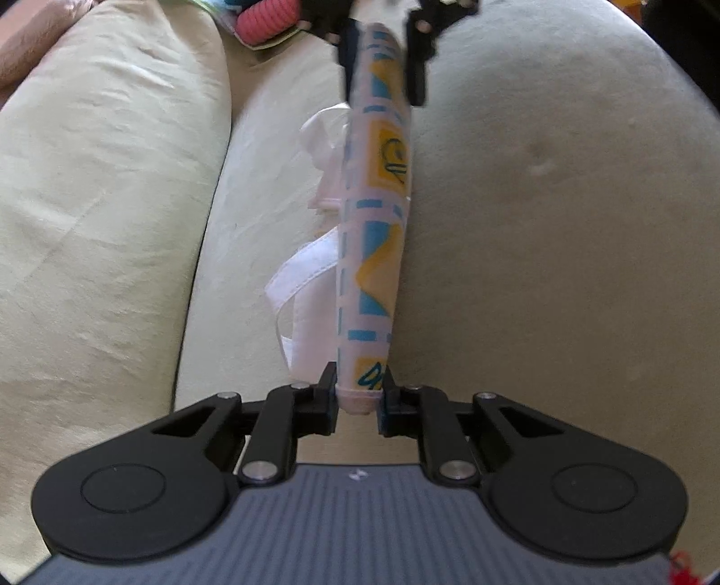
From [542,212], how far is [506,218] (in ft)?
0.063

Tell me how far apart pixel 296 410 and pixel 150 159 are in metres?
0.420

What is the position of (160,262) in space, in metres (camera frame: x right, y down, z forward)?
(-0.238, -0.045, 0.345)

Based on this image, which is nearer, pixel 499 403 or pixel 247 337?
pixel 499 403

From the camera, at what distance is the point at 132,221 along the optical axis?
0.323 m

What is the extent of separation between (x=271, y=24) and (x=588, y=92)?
1.891 feet

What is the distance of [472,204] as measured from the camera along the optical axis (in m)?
0.167

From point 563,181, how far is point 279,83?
1.329ft

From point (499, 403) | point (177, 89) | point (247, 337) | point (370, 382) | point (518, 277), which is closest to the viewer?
point (499, 403)

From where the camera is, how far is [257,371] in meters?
0.245

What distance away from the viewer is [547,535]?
0.130 ft

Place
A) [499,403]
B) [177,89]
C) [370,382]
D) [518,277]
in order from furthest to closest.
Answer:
[177,89] > [518,277] > [370,382] > [499,403]

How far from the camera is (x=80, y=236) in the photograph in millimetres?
269

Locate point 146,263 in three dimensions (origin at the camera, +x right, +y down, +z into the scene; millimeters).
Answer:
(-250, -43, 331)

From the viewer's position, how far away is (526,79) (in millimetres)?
161

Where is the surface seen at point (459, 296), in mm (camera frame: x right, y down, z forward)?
(47, -2, 161)

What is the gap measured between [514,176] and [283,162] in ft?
0.732

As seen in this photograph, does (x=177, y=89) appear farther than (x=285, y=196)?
Yes

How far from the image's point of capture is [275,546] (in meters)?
0.042

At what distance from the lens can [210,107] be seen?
1.414 ft

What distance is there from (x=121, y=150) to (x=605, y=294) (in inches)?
19.42

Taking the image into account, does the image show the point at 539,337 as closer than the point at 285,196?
Yes

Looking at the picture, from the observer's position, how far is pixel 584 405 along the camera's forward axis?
0.116 meters
